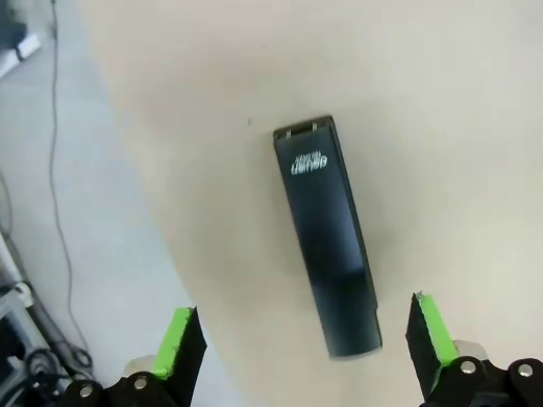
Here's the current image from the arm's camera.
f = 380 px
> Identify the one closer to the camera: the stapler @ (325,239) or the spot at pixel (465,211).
The stapler @ (325,239) is in front.
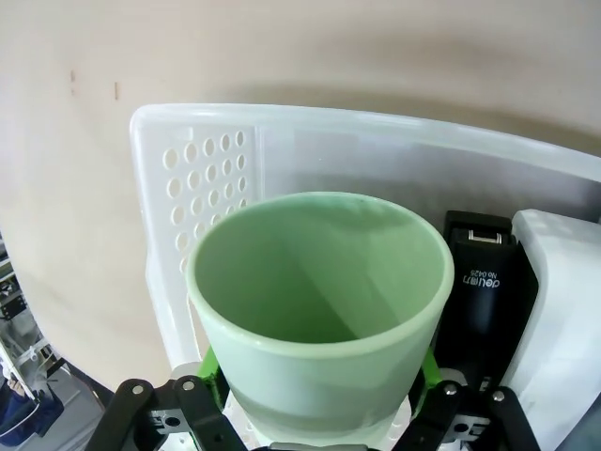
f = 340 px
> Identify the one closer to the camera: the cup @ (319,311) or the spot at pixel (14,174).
The cup @ (319,311) is in front.
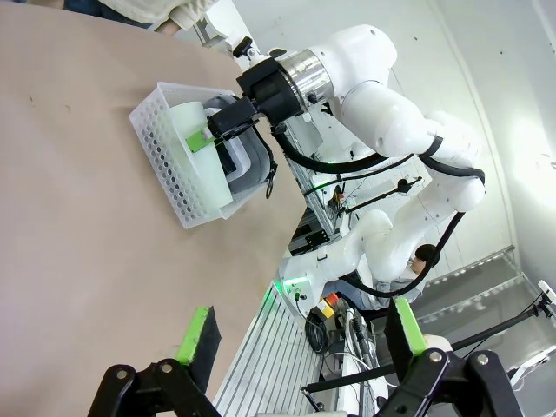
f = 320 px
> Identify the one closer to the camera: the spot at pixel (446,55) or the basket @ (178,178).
The basket @ (178,178) is in front.
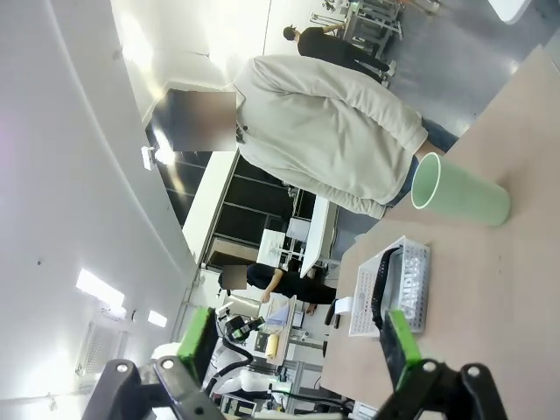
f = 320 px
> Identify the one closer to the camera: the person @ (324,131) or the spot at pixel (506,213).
The spot at pixel (506,213) is in front.
